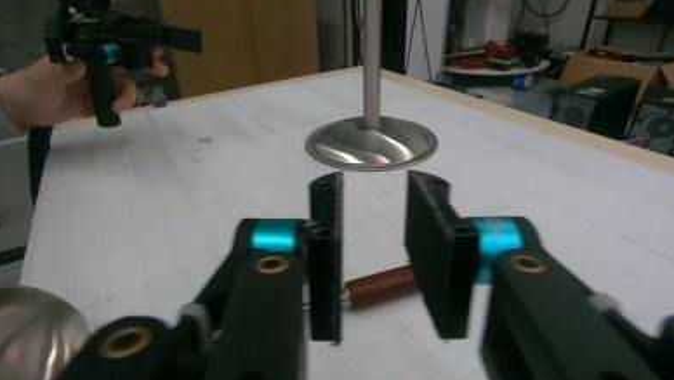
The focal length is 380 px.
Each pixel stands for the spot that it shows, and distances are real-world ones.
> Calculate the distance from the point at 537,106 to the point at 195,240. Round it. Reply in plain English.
Roughly 263 cm in a straight line.
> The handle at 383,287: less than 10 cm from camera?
no
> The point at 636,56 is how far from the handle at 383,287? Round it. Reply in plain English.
Roughly 294 cm.
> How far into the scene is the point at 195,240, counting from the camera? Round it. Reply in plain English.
The camera is 29 cm from the point at 195,240.
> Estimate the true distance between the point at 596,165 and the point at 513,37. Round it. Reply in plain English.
My estimate is 330 cm.
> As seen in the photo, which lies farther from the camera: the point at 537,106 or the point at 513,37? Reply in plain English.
The point at 513,37 is farther.
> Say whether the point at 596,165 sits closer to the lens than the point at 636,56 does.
yes
